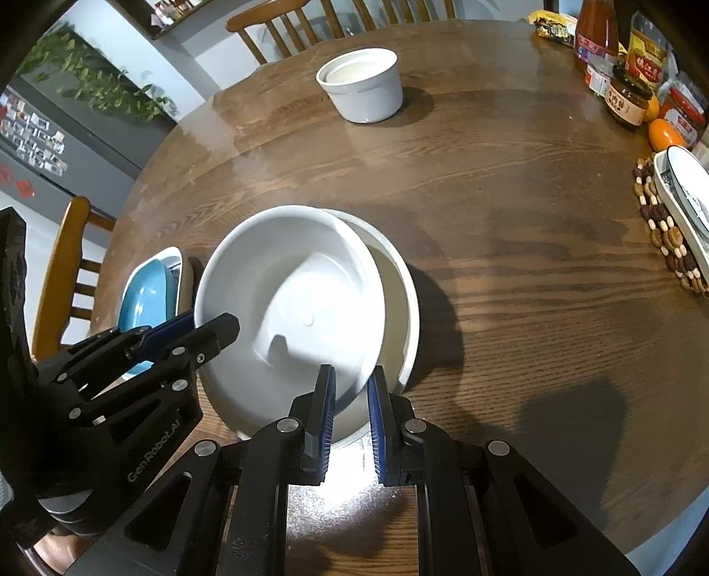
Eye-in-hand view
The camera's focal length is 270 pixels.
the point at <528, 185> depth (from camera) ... 17.4 cm.
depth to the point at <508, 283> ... 16.4 cm.
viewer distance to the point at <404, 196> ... 20.6 cm.
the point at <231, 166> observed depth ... 29.8 cm.
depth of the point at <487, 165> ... 19.0 cm.
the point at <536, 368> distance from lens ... 14.4 cm.
